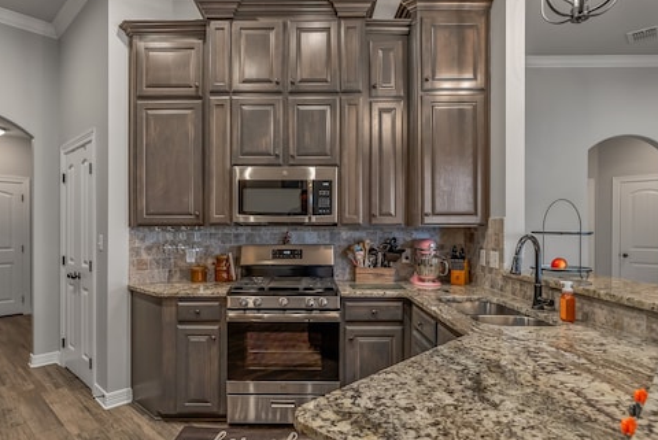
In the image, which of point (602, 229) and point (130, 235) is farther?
point (602, 229)

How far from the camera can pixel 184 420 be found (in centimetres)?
263

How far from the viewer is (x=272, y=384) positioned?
2606 millimetres

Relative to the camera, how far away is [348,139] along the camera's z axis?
120 inches

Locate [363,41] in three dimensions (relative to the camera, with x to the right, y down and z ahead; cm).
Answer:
(25, -134, 305)

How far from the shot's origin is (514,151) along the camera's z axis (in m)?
2.77

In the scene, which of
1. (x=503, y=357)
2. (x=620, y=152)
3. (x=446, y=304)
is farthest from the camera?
(x=620, y=152)

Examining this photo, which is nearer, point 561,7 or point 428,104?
point 428,104

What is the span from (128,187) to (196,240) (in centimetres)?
68

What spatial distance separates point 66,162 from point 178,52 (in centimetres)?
158

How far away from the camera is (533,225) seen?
16.4ft

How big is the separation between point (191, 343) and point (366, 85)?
227 cm

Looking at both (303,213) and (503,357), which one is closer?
(503,357)

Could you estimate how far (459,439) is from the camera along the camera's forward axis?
31.3 inches

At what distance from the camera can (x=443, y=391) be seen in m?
1.03

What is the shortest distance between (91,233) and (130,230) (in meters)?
0.40

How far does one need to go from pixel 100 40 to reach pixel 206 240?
1763 mm

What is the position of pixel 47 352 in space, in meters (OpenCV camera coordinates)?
(-2.72, 1.28, 3.59)

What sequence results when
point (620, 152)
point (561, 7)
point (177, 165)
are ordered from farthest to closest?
point (620, 152), point (561, 7), point (177, 165)

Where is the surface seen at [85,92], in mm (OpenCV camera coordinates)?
(-2052, -1070, 3208)

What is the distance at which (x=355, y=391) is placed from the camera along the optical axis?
3.34 ft

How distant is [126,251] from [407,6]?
2.81 meters

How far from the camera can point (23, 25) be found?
3505mm
